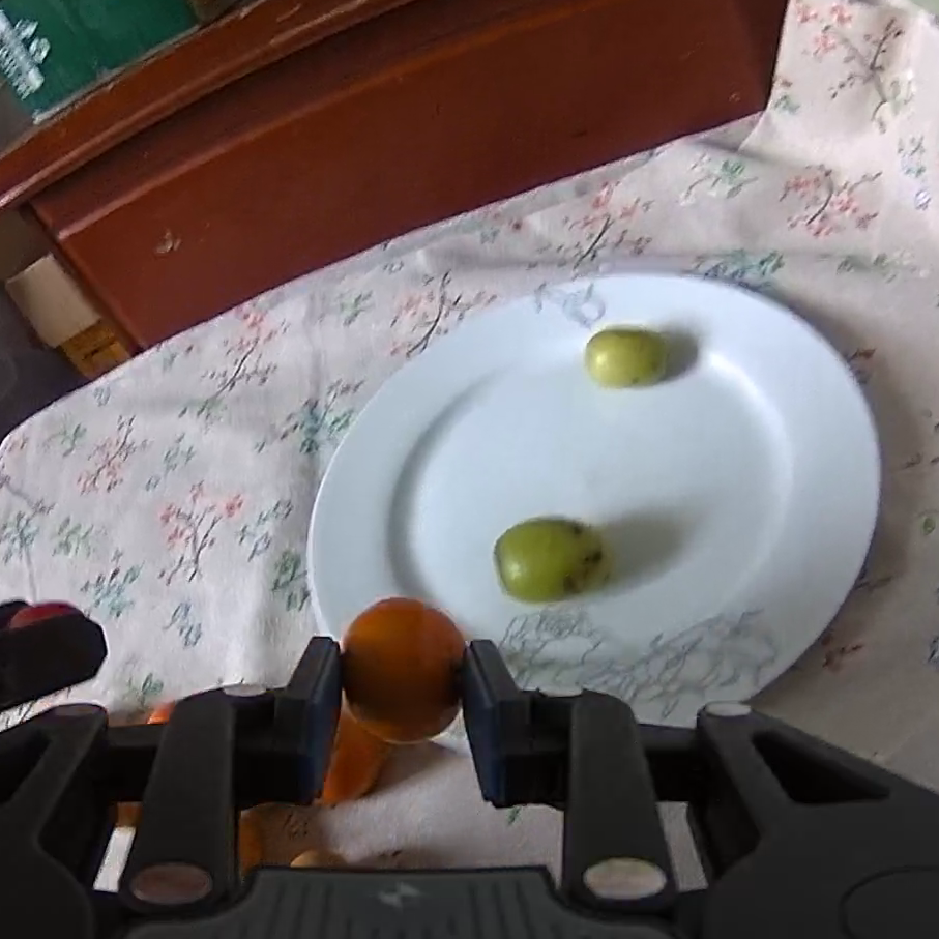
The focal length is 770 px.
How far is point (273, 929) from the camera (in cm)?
5.1
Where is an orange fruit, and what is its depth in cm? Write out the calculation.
Pixel: (404, 650)
Edge pixels: (403, 598), (403, 742)
Size in pixels = 742 - 598 = 144 px
True size ≈ 2.7 cm
Depth = focal length * true size / size in pixels = 770 * 2.7 / 144 = 14.4 cm
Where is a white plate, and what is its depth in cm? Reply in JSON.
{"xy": [726, 482], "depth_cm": 23.9}
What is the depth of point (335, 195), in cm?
38.4
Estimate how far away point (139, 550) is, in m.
0.356
